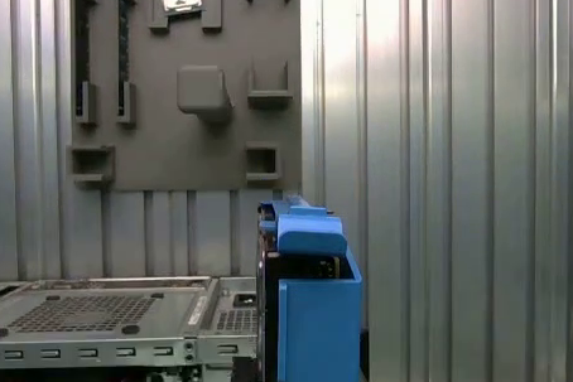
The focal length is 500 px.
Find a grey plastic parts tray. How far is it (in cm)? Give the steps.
Position in the image: (187, 34)
Edge pixels: (72, 68), (299, 68)
Apparent span = 299 − 72 = 227 px
True span ≈ 19.8 cm
Distance from the camera = focal length × true span / apparent span = 500 × 19.8 / 227 = 43.6 cm
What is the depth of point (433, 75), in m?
0.458
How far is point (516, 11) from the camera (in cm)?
45.9
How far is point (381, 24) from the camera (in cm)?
45.7
